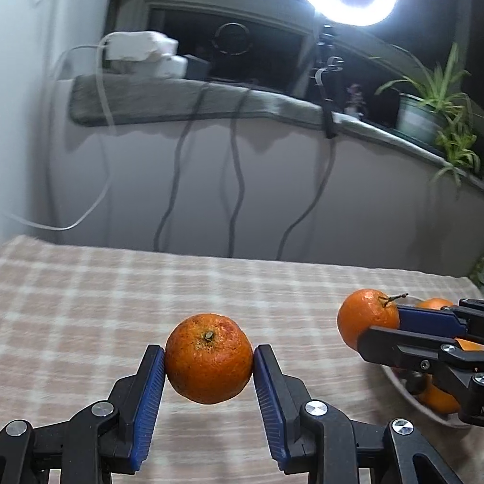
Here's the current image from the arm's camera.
[INFO] the checked tablecloth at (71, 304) depth value: 25.7 centimeters
[INFO] the potted plant camera range: 41.9 centimeters
[INFO] the mandarin real width: 3.5 centimeters
[INFO] camera range to the mandarin: 10.8 centimeters
[INFO] Euclidean the potted plant at (431, 103)–the grey-covered sill at (215, 97): 48.7 centimeters
